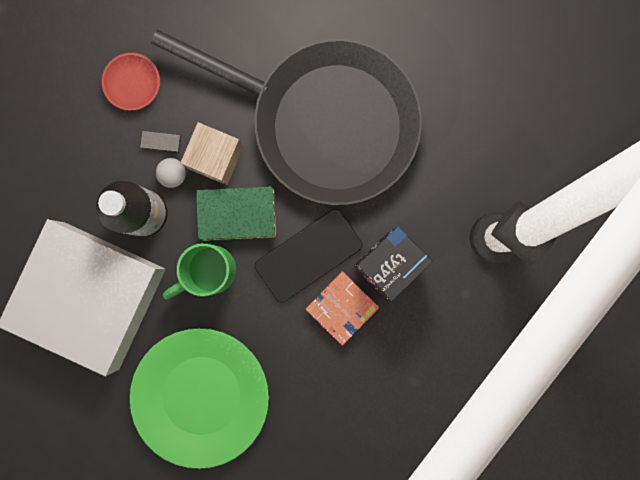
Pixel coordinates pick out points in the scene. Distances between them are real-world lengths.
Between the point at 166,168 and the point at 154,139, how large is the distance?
61 millimetres

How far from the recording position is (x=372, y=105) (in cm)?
108.6

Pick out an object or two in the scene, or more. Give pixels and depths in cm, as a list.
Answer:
- bowl (130, 81): 108.7 cm
- box (342, 308): 105.1 cm

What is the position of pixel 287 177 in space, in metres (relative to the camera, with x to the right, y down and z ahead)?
(-0.047, -0.091, 1.057)

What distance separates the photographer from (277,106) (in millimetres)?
1083

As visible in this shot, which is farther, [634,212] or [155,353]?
[155,353]

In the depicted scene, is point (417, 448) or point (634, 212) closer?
point (634, 212)

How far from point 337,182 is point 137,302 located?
1.101ft

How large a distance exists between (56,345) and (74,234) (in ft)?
0.51

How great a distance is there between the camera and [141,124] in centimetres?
108.9

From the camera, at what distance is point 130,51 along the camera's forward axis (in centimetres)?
109.3

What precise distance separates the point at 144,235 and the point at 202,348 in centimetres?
18.5

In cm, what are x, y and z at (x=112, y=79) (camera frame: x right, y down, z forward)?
(-30.9, -23.9, 108.4)

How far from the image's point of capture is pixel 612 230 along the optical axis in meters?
0.58

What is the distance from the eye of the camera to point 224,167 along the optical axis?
102.4 centimetres

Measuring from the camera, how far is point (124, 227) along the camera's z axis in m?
0.95

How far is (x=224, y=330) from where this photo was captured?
107.7 cm
